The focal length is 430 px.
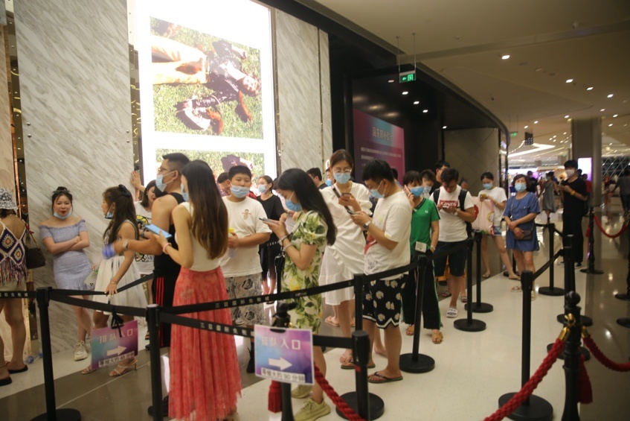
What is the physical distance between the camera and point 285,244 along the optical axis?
2500 millimetres

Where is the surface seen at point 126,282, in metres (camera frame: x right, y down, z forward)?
(-1.58, 0.61, 3.62)

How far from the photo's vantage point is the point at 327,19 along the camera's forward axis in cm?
762

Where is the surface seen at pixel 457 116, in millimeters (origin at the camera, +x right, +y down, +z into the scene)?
(5295, -3493, 16109)

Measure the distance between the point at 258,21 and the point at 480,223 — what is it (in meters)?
4.47

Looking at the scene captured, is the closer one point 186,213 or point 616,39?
point 186,213

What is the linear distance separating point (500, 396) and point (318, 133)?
211 inches

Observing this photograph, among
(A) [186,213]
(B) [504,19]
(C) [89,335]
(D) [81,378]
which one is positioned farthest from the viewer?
(B) [504,19]

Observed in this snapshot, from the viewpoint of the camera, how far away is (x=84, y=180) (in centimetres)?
430

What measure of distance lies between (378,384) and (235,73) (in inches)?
175

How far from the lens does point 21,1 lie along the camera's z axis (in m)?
3.88

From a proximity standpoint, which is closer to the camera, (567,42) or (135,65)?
(135,65)

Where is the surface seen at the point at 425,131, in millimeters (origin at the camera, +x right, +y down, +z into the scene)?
(3701, -2651, 14531)

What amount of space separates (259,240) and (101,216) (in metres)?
2.10

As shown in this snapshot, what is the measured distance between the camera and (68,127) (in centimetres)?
418

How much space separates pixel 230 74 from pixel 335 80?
3.67 metres

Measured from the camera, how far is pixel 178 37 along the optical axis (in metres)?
5.16

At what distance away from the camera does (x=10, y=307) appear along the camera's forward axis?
3611 mm

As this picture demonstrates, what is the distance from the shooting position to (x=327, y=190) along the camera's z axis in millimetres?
3699

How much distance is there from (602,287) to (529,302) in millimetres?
4112

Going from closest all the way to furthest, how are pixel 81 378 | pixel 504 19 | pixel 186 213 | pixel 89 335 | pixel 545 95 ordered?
1. pixel 186 213
2. pixel 81 378
3. pixel 89 335
4. pixel 504 19
5. pixel 545 95

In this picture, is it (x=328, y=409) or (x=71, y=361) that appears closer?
(x=328, y=409)

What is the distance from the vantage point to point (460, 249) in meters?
4.44
